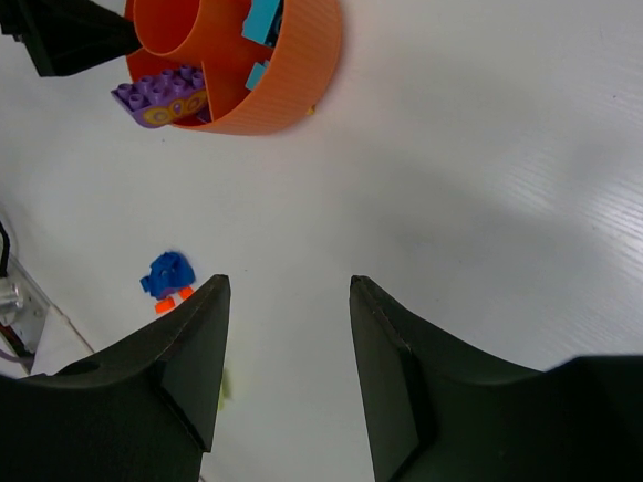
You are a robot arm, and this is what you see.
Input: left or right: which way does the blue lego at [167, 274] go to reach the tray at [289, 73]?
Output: right
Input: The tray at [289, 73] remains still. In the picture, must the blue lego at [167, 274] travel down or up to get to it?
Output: up
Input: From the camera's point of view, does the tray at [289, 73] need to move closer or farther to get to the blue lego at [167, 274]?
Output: farther
